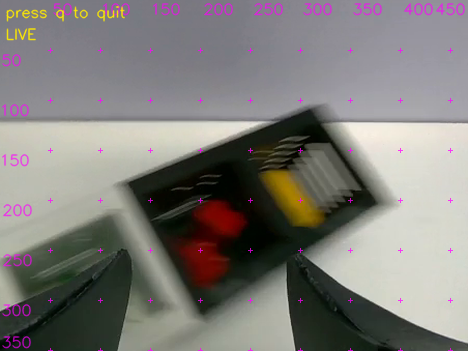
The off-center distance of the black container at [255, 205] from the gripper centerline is 1 inch to the right.
